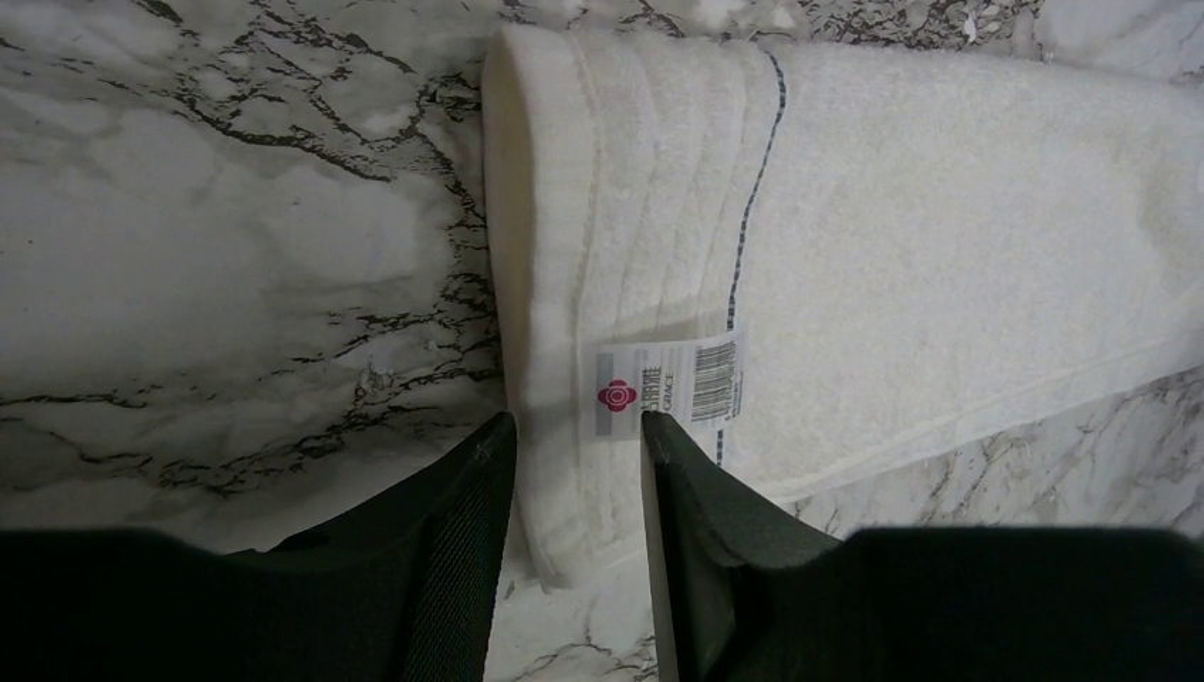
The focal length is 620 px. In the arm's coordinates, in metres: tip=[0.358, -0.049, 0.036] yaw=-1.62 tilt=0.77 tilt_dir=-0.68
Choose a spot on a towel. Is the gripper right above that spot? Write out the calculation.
Towel: at (913, 212)
Spot straight below the gripper: (565, 416)
Offset right in the picture ≈ 0.136 m
Offset up in the picture ≈ 0.046 m
Picture right, in the arm's axes = (cos(yaw), sin(yaw)) = (cos(-1.62), sin(-1.62)) = (-0.049, -0.999)
Picture up, in the arm's axes = (-sin(yaw), cos(yaw)) = (0.999, -0.049)
Move = offset right × picture right + offset up × picture up = 0.136 × (-0.049, -0.999) + 0.046 × (0.999, -0.049) = (0.039, -0.138) m
New position = tip + move = (0.358, -0.049) + (0.039, -0.138) = (0.397, -0.187) m
Distance to move = √(0.039² + (-0.138)²) = 0.143 m
Lined up (within 0.02 m)? 0.143 ≥ 0.02, so no
